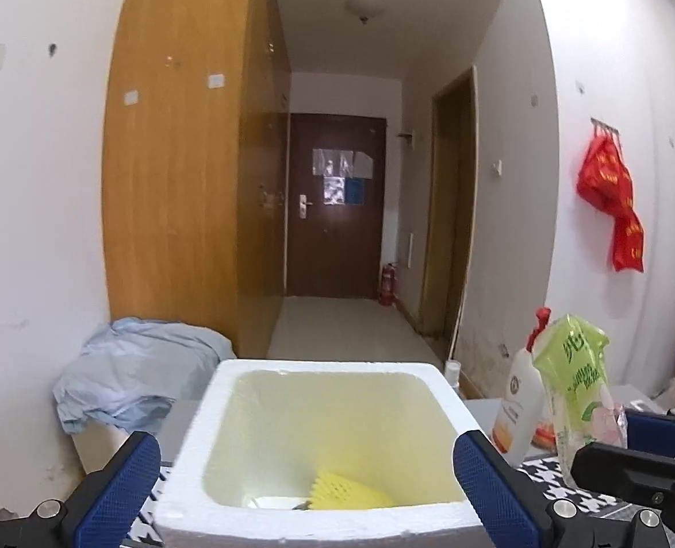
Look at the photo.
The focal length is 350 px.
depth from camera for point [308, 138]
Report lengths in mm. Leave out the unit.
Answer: 3647
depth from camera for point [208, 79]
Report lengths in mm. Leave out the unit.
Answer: 1158
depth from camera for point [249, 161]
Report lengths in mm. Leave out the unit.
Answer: 1503
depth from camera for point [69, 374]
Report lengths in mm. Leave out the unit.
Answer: 900
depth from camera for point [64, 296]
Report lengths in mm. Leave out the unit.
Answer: 974
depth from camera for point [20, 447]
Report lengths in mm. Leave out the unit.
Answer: 634
